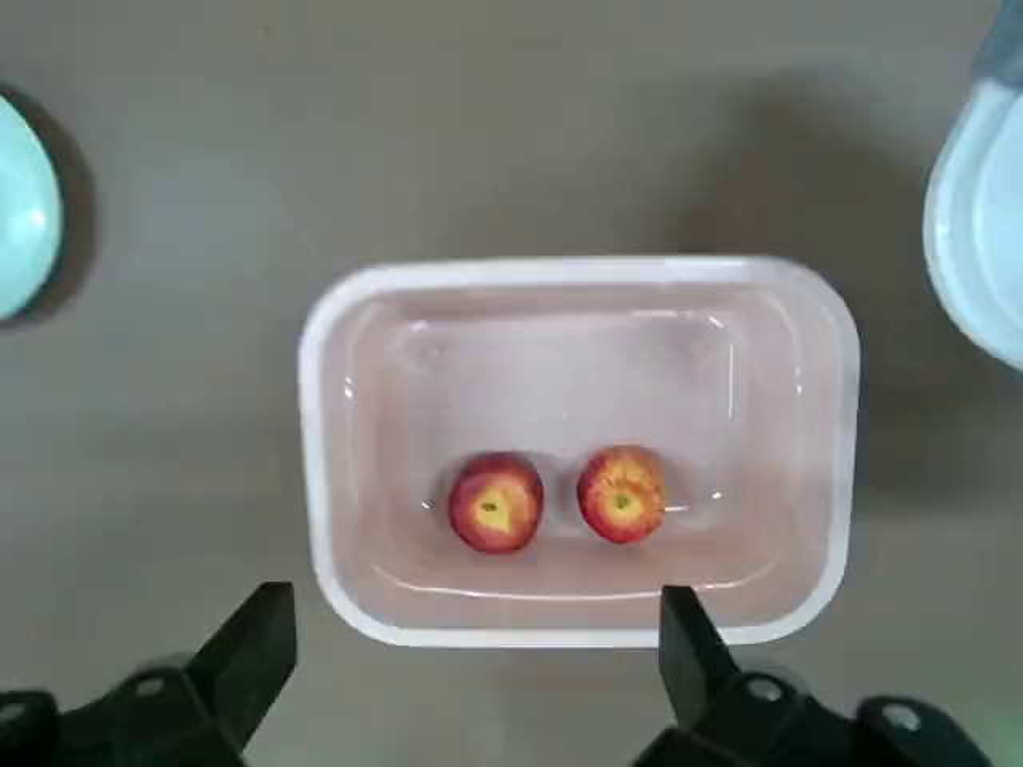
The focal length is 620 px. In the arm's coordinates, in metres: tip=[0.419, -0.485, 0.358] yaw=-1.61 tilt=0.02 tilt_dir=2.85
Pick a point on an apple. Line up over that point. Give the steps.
Apple: at (496, 502)
Where the gripper would land: (513, 392)
Gap right in the image ≈ -0.012 m
Gap up in the image ≈ -0.073 m
Image right, in the arm's axes = (cos(yaw), sin(yaw)) = (cos(-1.61), sin(-1.61)) = (-0.039, -0.999)
Image up, in the arm's axes = (-sin(yaw), cos(yaw)) = (0.999, -0.039)
Move = gap right × image right + gap up × image up = -0.012 × (-0.039, -0.999) + (-0.073) × (0.999, -0.039) = (-0.072, 0.015) m
Target = tip + move = (0.419, -0.485) + (-0.072, 0.015) = (0.347, -0.470) m
Length of the move = √((-0.072)² + 0.015²) = 0.074 m
Already lined up (within 0.02 m)? 0.074 ≥ 0.02, so no
